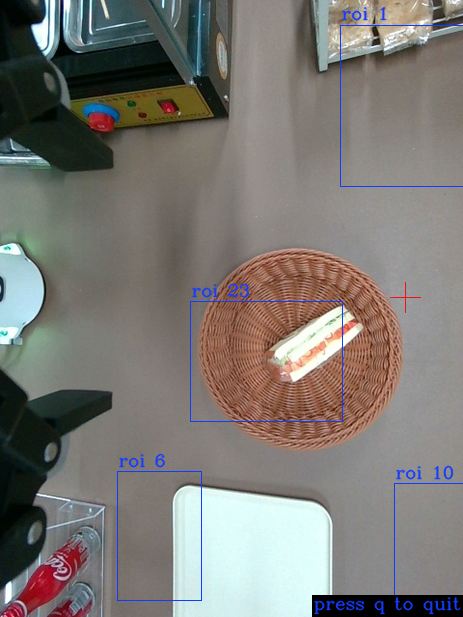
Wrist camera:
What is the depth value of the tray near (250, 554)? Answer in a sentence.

From the look of it, the tray near (250, 554) is 0.615 m from the camera.

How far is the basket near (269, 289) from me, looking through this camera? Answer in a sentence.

The depth of the basket near (269, 289) is 0.601 m.

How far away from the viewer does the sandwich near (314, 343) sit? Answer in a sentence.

The distance between the lens and the sandwich near (314, 343) is 0.502 m.

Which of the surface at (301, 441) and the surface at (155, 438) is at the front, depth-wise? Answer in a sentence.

Of the surface at (301, 441) and the surface at (155, 438), the camera is closer to the surface at (301, 441).

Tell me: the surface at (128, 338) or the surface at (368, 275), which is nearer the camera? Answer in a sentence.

In the depth comparison of the surface at (128, 338) and the surface at (368, 275), the closer one is the surface at (368, 275).

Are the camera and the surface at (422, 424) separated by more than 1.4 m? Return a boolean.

false

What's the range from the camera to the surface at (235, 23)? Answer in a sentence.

The surface at (235, 23) sits 0.630 m from the camera.

